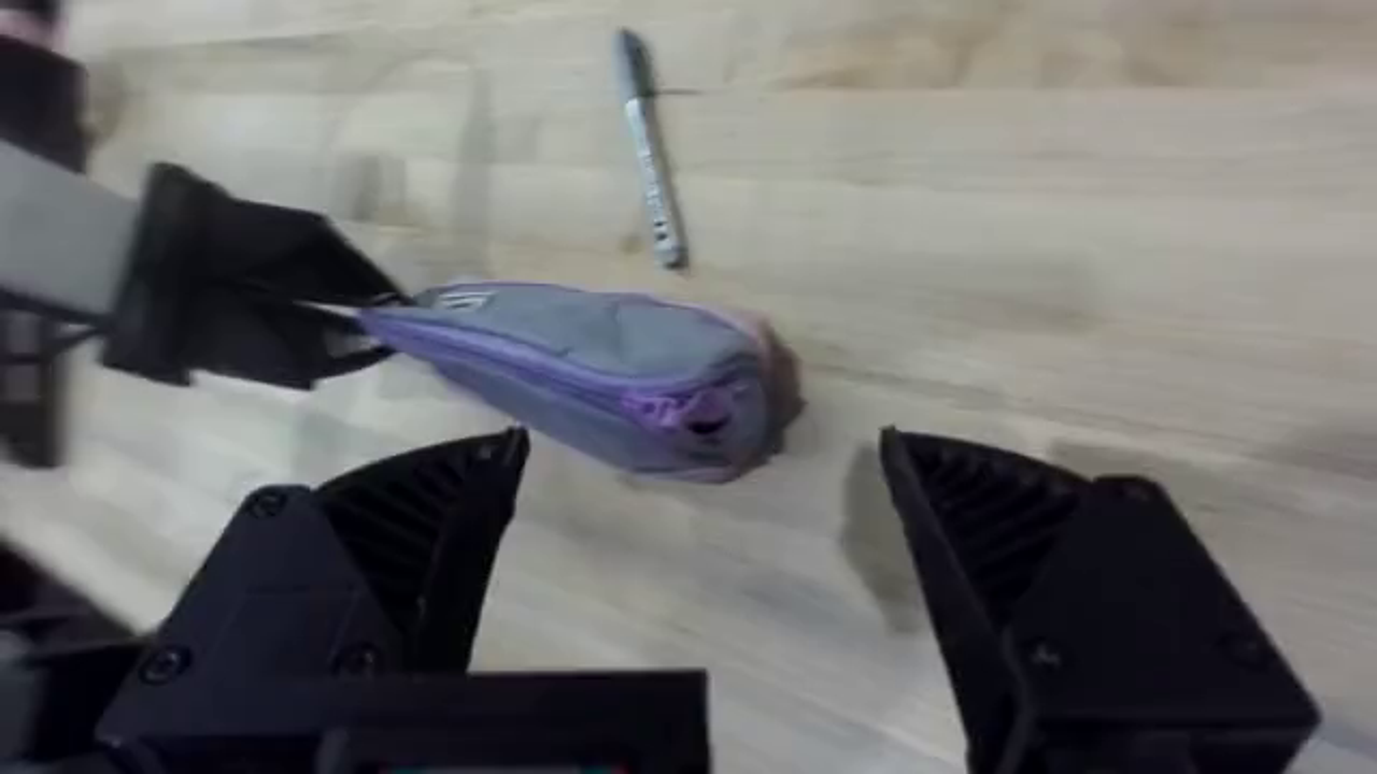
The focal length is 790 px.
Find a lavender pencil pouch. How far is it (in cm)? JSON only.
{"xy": [629, 373], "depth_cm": 31.8}
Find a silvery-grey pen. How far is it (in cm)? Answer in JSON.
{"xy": [633, 63], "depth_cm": 43.0}
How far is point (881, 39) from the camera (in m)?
0.368
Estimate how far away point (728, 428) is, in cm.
34.0
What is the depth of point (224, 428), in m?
0.613
